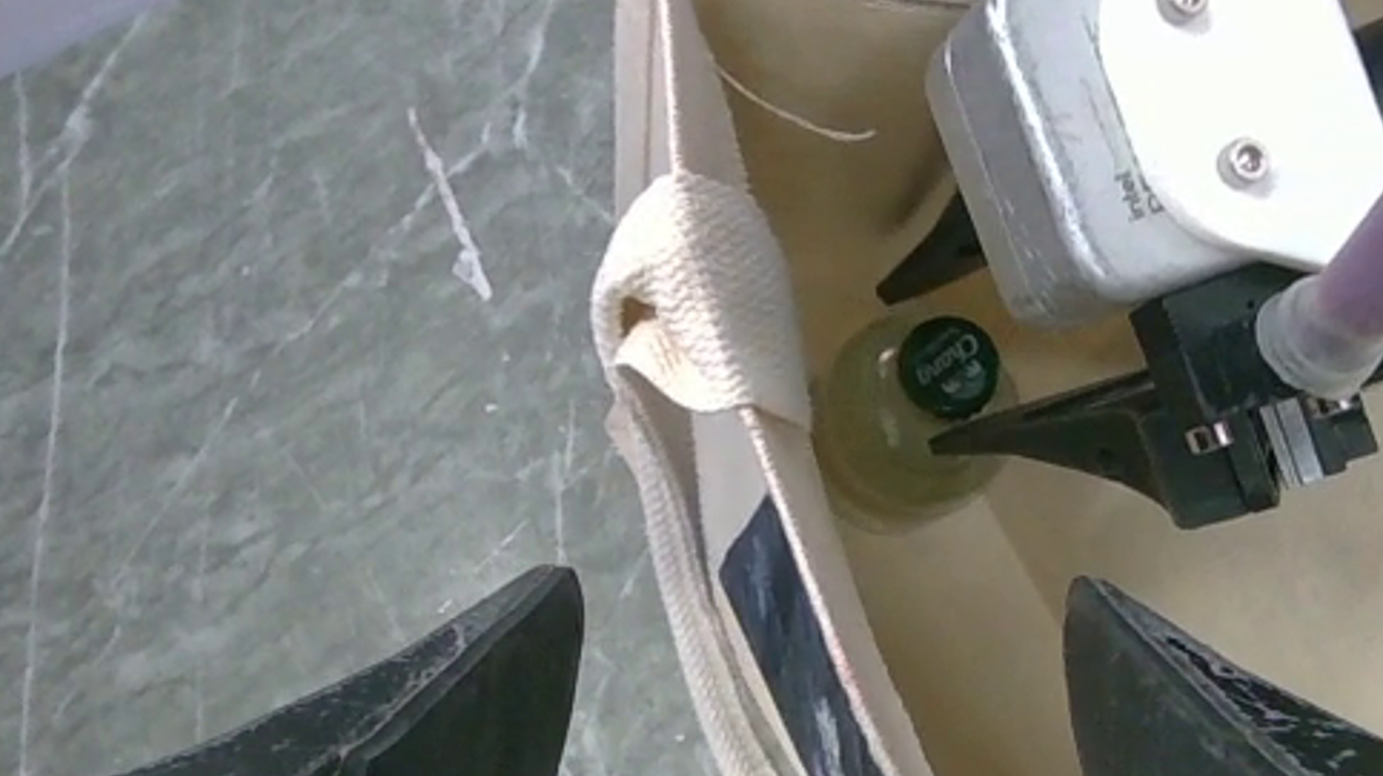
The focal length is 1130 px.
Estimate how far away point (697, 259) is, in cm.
16.1
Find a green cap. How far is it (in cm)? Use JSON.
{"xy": [943, 359], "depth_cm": 29.2}
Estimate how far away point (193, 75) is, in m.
0.528
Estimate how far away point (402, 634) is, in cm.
45.7
